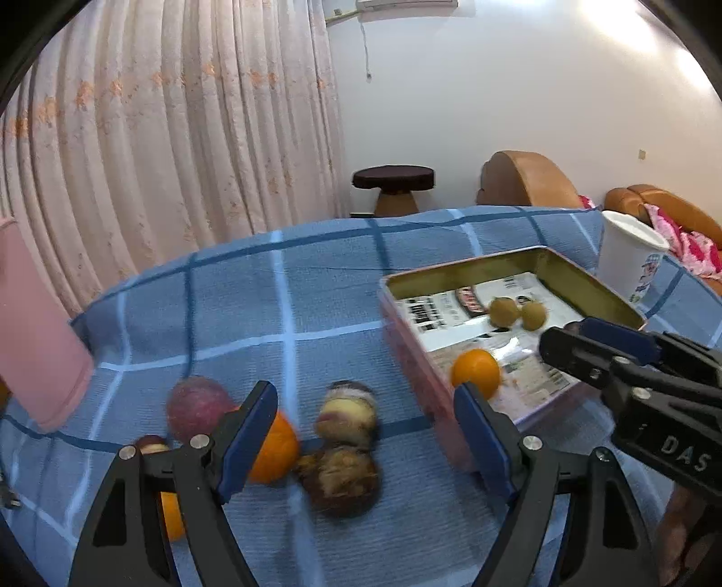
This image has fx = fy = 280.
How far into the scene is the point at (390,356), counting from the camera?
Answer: Around 21.6 centimetres.
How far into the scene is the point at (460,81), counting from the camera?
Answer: Around 156.9 centimetres.
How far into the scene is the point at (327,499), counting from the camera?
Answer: Around 11.0 centimetres.
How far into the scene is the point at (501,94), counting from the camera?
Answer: Around 153.0 centimetres.
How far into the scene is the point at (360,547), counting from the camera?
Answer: Around 10.4 centimetres.
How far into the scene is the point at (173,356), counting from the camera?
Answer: Around 22.8 centimetres.
